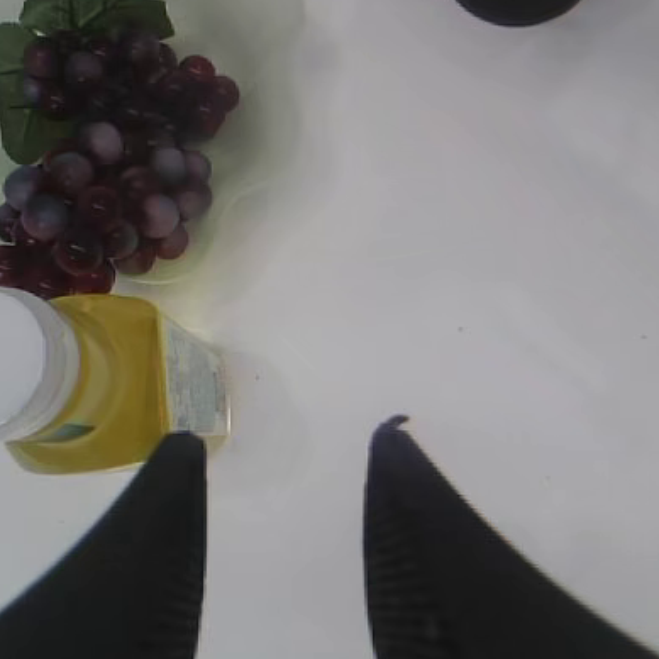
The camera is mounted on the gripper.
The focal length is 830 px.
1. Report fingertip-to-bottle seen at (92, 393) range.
13.5 centimeters
